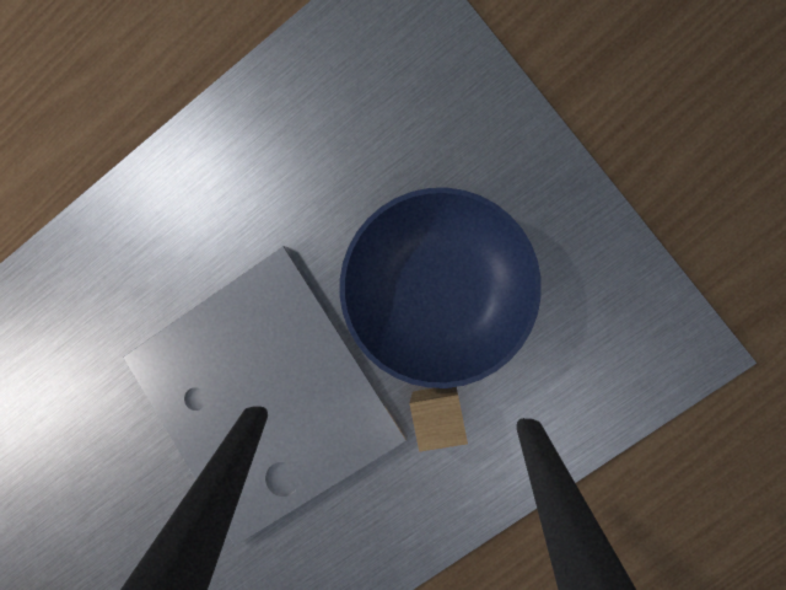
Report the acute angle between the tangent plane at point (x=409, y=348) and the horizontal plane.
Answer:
42 degrees
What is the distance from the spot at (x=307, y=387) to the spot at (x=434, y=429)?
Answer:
81 mm
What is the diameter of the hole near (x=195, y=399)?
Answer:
15 mm
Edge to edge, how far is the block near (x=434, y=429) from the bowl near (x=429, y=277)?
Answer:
6 mm
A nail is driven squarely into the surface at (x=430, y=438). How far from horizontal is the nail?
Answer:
90 degrees
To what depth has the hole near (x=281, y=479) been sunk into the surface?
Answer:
3 mm
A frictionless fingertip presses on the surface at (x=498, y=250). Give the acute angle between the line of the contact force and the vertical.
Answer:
45 degrees
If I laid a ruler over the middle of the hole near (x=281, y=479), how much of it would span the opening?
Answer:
22 mm
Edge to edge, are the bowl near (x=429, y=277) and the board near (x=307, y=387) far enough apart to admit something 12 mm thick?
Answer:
yep
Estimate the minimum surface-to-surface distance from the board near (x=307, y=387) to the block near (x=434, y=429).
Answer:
8 mm
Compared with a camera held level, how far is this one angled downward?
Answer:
84 degrees
